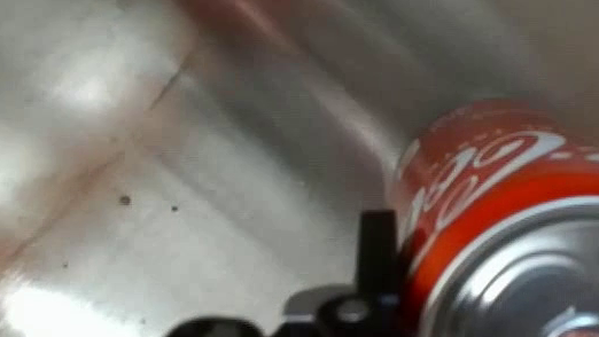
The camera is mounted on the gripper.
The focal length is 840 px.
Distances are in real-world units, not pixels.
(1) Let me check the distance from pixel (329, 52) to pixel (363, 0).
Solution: ~1.6 cm.
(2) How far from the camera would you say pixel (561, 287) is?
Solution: ~13.5 cm.
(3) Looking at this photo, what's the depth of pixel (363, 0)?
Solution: ~21.5 cm.
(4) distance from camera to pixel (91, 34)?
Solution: ~21.8 cm.
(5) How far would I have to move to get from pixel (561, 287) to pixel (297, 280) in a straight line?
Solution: ~10.6 cm.
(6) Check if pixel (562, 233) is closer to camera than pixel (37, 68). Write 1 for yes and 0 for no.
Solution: 1
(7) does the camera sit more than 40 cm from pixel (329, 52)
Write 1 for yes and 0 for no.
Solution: 0
